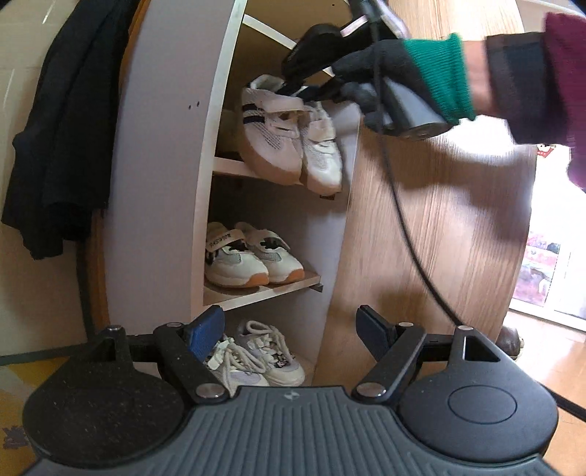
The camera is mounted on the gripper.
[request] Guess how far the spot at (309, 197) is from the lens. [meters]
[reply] Close to 0.488 meters.
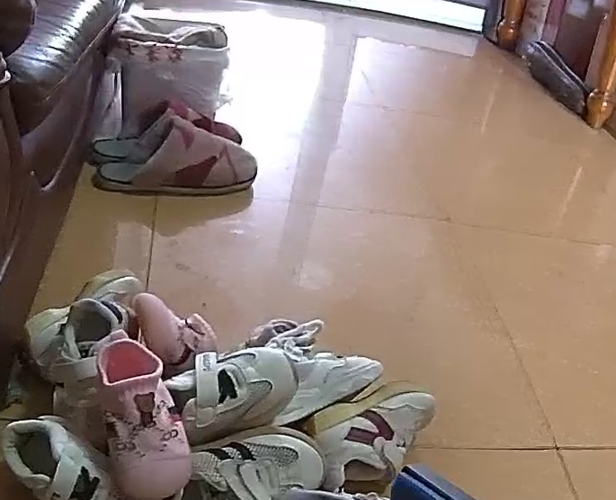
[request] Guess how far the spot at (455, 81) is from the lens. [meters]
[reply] Close to 1.820 meters.
